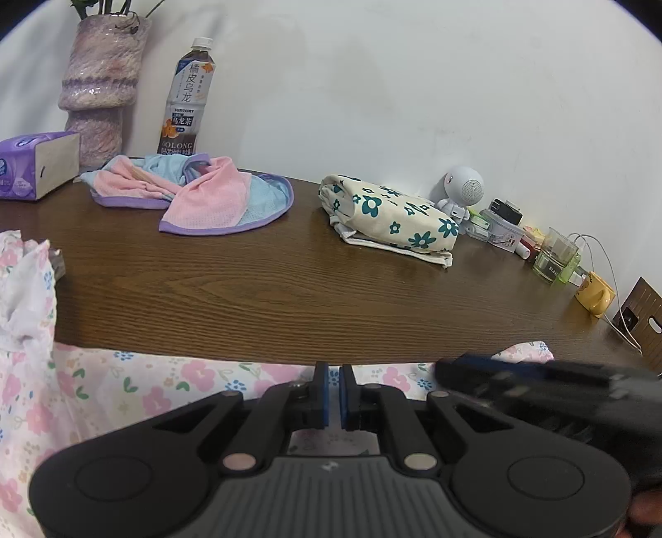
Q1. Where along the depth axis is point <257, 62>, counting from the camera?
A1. Roughly 0.380 m

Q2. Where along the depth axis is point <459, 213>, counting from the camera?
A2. Roughly 0.569 m

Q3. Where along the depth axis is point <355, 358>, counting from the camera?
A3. Roughly 0.196 m

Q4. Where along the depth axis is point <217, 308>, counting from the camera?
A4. Roughly 0.192 m

